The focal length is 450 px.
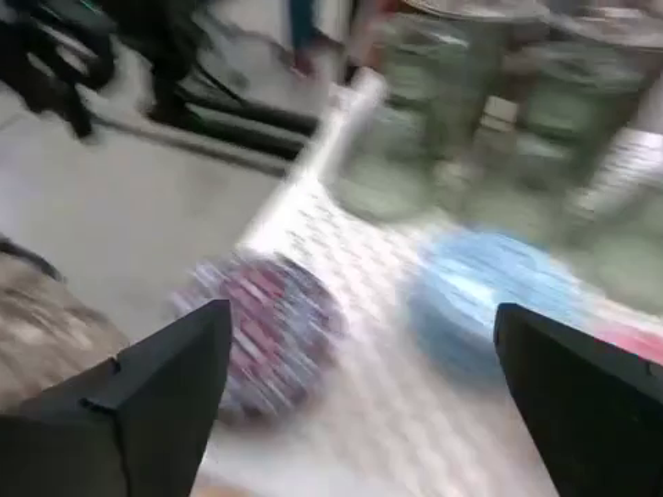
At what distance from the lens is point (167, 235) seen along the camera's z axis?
1596mm

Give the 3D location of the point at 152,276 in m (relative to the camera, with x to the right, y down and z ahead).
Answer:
(-0.589, 0.093, 1.467)

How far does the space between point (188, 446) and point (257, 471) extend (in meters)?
0.083

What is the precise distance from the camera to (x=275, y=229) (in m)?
0.234

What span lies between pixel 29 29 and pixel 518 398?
431mm

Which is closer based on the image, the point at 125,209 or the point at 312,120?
the point at 312,120

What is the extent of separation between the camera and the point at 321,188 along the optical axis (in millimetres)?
259

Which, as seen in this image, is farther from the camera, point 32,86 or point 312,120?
point 312,120

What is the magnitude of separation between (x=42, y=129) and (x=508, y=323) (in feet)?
7.893

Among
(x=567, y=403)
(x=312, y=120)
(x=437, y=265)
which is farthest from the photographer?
(x=312, y=120)

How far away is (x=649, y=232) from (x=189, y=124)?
0.500 metres

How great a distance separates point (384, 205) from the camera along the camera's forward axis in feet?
0.787

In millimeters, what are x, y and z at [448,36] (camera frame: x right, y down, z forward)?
(53, -97, 203)

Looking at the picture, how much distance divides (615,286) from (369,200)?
12.8cm

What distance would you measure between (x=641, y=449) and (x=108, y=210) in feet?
6.043

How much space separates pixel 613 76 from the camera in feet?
0.621

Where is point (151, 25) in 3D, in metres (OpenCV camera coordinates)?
(-0.193, -0.239, 0.474)

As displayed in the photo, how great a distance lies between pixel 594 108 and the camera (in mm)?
197

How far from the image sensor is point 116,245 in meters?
1.554

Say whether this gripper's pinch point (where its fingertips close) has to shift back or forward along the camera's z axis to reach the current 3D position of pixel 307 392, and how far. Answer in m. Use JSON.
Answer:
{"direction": "forward", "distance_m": 0.064}

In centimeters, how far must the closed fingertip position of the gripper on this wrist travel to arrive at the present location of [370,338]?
8.7

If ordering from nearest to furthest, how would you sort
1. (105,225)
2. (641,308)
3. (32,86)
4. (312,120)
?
(641,308) < (32,86) < (312,120) < (105,225)

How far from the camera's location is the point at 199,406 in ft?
0.278

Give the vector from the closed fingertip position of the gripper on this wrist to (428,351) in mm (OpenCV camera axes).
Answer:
(31, 25, 79)

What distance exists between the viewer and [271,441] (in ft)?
0.528

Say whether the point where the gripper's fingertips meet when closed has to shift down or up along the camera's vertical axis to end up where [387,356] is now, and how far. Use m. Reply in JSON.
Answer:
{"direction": "down", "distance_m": 0.027}
